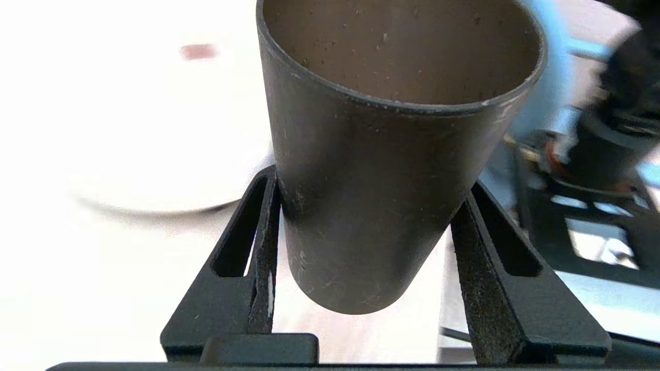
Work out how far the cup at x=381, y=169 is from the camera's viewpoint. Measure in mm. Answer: Approximately 88 millimetres
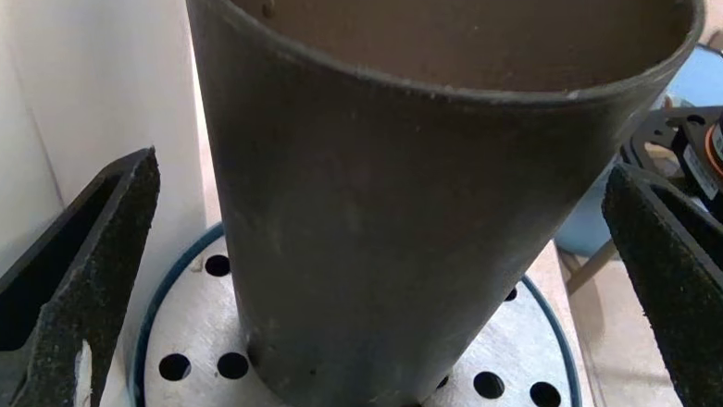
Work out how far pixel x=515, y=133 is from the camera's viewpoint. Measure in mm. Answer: Approximately 72 millimetres
